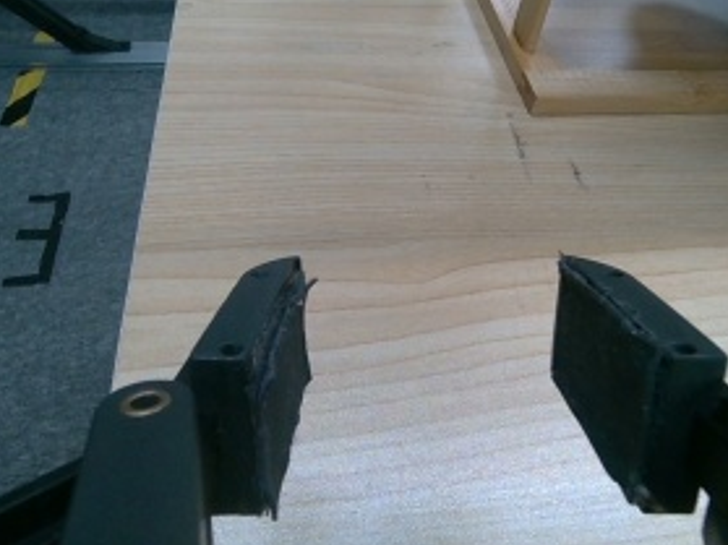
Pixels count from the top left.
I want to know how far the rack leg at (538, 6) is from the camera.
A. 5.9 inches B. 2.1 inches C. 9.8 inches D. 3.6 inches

C. 9.8 inches

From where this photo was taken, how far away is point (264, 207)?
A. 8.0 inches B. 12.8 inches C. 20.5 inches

A. 8.0 inches

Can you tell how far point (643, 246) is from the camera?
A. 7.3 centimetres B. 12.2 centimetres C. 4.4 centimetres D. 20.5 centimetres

D. 20.5 centimetres

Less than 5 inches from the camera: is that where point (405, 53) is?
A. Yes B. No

B. No

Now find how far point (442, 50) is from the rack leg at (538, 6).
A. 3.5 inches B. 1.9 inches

B. 1.9 inches

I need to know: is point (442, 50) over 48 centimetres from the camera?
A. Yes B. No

B. No

